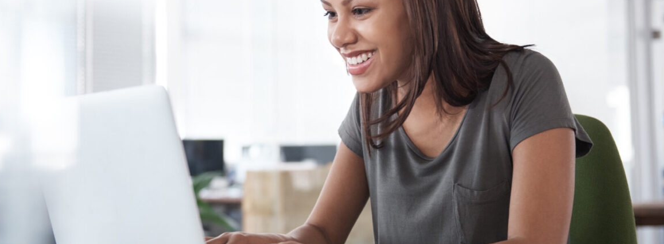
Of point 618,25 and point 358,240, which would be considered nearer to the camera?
point 358,240

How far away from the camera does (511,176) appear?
3.45ft

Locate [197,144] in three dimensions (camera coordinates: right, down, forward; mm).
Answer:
(-771, 129, 3990)

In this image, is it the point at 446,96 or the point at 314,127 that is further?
the point at 314,127

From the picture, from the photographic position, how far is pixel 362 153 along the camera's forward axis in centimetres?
126

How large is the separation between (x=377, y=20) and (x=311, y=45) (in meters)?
2.84

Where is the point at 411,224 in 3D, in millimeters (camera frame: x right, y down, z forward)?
(131, 168, 1148)

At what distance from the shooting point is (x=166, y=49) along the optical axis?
11.9 ft

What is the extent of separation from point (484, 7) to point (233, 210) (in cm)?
217

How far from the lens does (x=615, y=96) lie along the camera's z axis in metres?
5.24

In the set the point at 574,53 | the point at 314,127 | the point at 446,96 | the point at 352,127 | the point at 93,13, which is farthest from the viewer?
the point at 574,53

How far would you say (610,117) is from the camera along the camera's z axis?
17.1 ft

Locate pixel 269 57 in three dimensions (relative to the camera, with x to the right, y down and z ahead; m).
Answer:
(-0.33, -0.35, 3.71)

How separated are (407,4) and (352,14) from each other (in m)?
0.09

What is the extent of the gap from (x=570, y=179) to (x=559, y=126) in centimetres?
7

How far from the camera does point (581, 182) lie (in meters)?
1.10

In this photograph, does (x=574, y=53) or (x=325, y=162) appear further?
(x=574, y=53)

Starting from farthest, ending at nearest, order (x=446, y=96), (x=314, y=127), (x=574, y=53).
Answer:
1. (x=574, y=53)
2. (x=314, y=127)
3. (x=446, y=96)

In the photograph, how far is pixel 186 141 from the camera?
12.9ft

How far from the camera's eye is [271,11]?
3745mm

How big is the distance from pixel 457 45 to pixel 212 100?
9.70 ft

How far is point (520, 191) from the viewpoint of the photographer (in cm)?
90

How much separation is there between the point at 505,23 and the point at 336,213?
373cm
